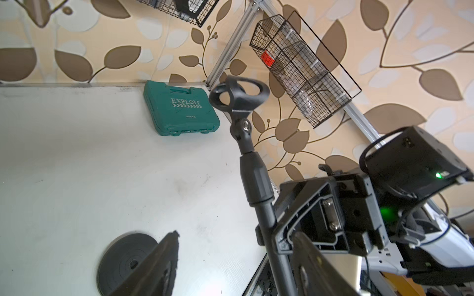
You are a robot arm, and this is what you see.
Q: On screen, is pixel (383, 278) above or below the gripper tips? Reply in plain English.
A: Pixel (383, 278) appears below the gripper tips in the camera image.
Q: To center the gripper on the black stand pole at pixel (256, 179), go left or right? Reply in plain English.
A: Hmm, right.
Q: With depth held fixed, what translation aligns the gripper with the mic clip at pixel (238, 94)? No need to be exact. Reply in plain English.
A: 2 millimeters right and 59 millimeters up, roughly.
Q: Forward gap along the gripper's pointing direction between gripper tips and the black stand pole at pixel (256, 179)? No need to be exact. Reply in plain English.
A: Around 58 millimeters forward.
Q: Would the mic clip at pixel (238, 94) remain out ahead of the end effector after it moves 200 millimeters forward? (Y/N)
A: N
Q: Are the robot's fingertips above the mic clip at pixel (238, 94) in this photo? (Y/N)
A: N.
